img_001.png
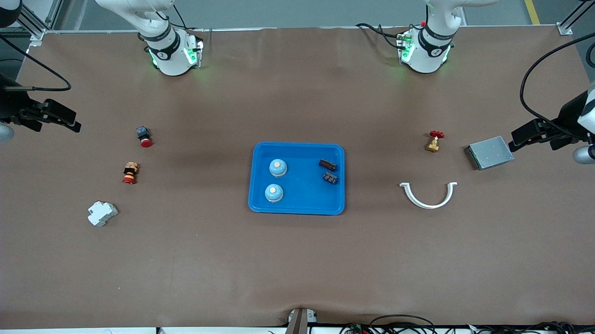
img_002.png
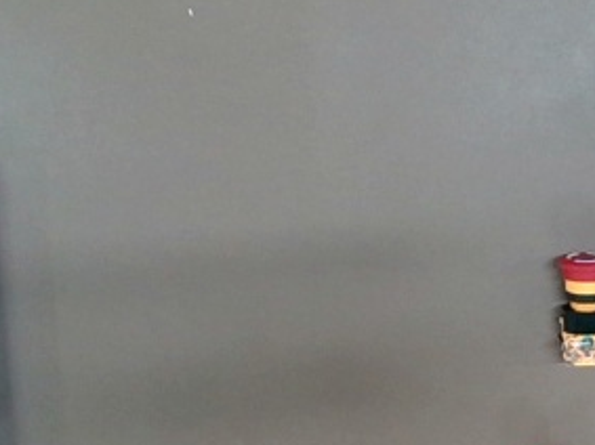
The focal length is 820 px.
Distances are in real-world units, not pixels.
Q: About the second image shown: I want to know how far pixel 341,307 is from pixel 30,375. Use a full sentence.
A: Measured in 3D, the distance from pixel 341,307 to pixel 30,375 is 9.8 in.
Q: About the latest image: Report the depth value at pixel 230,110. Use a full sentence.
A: Along the camera's viewing axis, pixel 230,110 is 23.7 in out.
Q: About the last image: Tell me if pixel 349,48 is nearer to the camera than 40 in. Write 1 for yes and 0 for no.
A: 1
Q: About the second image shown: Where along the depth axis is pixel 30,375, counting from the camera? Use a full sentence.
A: Pixel 30,375 has a depth from the camera of 26.0 in.
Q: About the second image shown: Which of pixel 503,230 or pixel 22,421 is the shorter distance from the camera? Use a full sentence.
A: Looking at pixel 503,230 and pixel 22,421, the camera sits closer to pixel 503,230.
